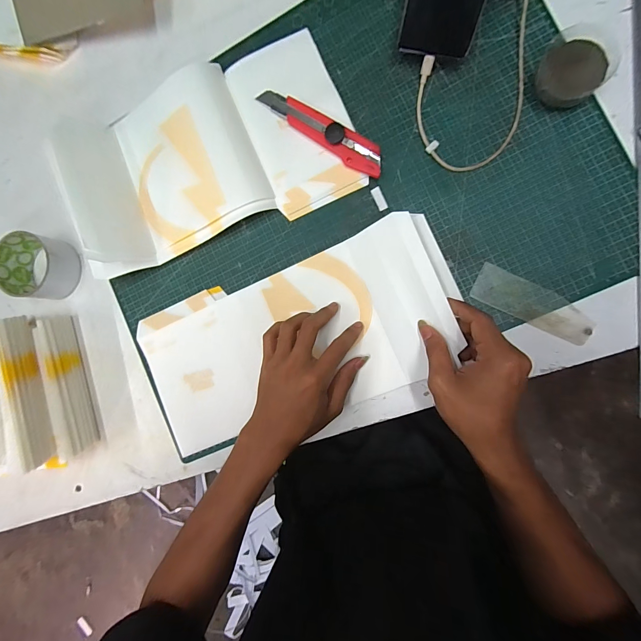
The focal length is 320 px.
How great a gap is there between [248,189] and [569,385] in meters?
1.05

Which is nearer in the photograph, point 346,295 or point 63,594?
point 346,295

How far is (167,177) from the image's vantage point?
378 millimetres

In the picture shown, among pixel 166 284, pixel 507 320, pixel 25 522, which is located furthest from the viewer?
pixel 25 522

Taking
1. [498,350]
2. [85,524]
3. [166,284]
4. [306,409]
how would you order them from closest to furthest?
[498,350] → [306,409] → [166,284] → [85,524]

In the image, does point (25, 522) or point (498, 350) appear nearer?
point (498, 350)

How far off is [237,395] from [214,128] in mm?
318

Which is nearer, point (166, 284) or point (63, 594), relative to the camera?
point (166, 284)

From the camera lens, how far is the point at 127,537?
4.036ft

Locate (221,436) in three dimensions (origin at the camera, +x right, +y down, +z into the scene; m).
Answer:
(-0.123, 0.143, 0.391)

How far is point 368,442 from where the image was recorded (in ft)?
1.47

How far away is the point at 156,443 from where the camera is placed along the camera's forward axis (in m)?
0.41

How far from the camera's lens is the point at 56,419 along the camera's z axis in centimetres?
38.6

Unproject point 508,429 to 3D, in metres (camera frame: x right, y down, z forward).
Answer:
(0.159, 0.093, 0.269)

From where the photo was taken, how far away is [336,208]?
37.3 cm

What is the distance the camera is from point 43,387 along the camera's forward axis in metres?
0.39

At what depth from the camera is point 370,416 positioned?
36.8 cm

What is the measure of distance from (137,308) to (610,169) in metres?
0.56

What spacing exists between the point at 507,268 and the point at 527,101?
0.18 meters

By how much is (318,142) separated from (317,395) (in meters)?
0.29

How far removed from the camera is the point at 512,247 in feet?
1.12

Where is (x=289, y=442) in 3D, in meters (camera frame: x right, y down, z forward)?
(-0.031, 0.122, 0.316)

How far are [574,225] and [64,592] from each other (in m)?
2.11
